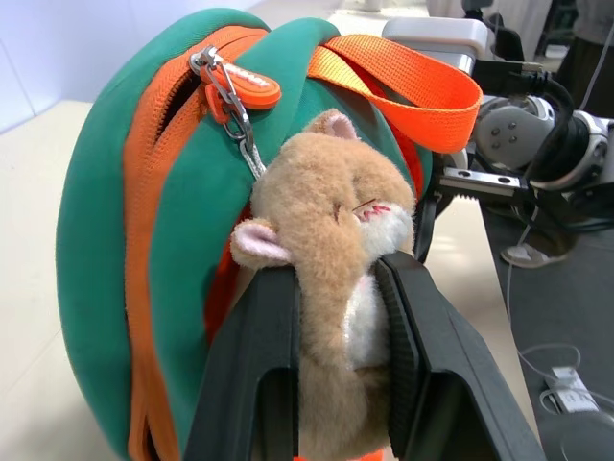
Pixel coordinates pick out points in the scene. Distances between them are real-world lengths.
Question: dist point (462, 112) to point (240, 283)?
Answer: about 9.8 centimeters

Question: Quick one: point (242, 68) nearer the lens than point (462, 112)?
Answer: yes

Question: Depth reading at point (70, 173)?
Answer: about 10.7 centimeters

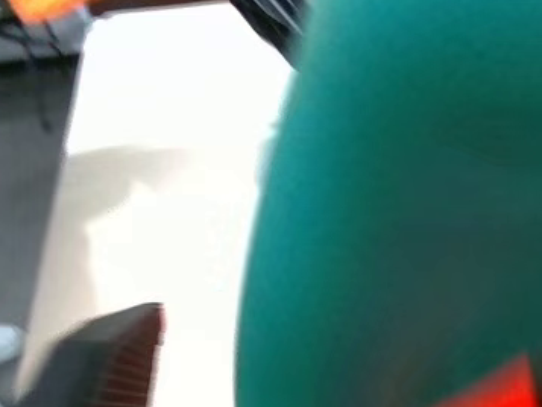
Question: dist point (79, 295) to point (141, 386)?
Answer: about 25.6 centimeters

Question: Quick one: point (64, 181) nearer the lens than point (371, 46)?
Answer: no

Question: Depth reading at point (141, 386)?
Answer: about 8.6 centimeters

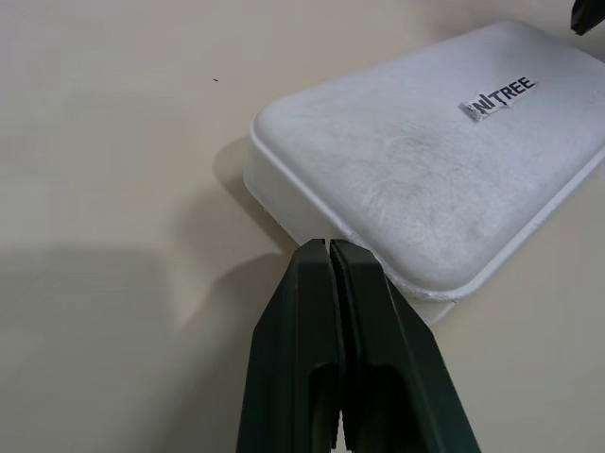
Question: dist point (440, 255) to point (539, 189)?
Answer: about 5.0 centimeters

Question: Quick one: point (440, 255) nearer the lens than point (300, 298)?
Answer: no

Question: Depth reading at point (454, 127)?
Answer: about 12.1 centimeters

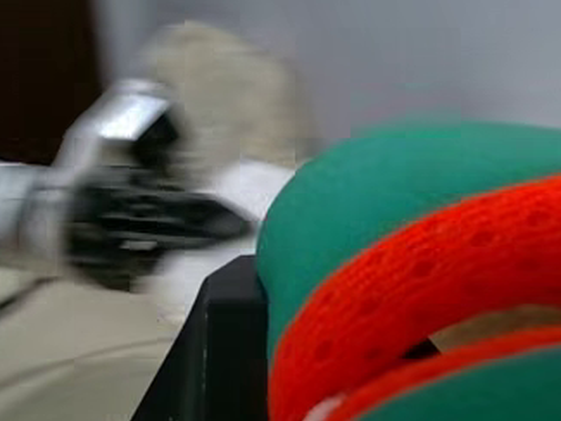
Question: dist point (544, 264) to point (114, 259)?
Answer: about 29.8 centimeters

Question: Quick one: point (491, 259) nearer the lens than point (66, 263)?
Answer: yes

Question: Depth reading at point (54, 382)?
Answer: about 43.7 centimeters

